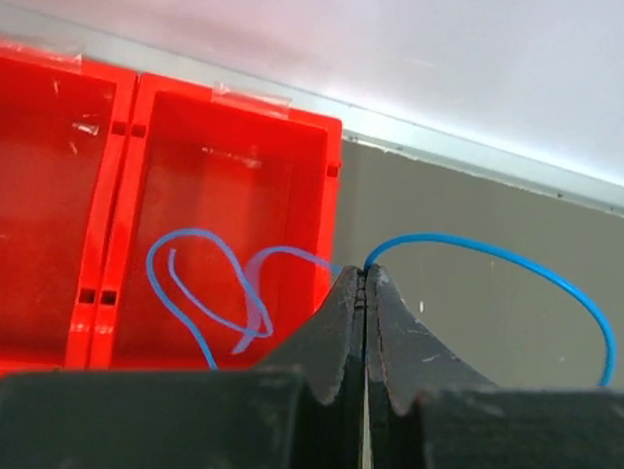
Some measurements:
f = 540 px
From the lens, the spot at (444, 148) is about 446 millimetres away.
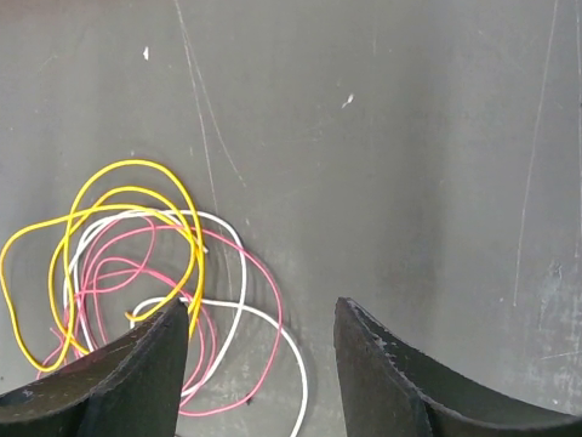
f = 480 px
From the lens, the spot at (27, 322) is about 281 millimetres away.
